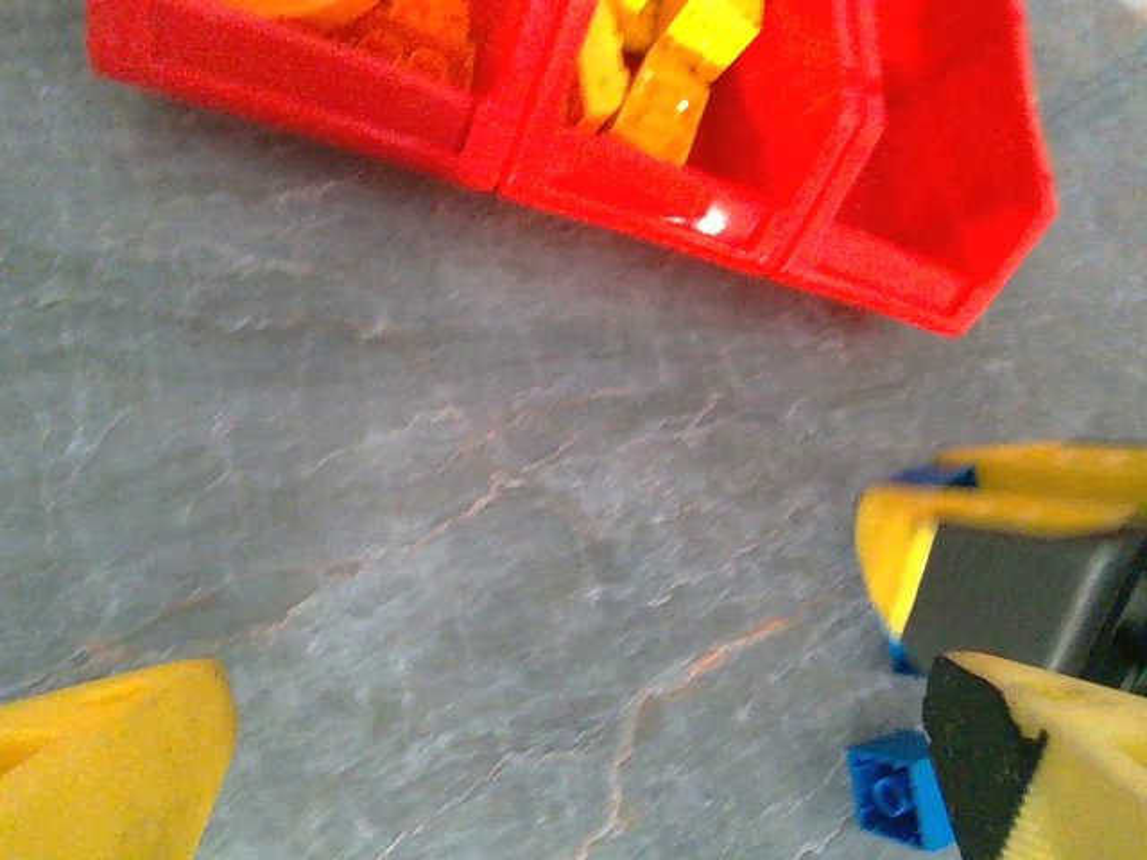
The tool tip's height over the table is 14.1 cm.
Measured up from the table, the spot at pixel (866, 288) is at 3.2 cm.
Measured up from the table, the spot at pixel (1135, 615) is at 15.0 cm.
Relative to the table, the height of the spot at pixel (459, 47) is 2.4 cm.
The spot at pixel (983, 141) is 5.6 cm above the table.
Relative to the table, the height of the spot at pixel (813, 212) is 5.3 cm.
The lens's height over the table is 23.0 cm.
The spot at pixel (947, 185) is 3.6 cm above the table.
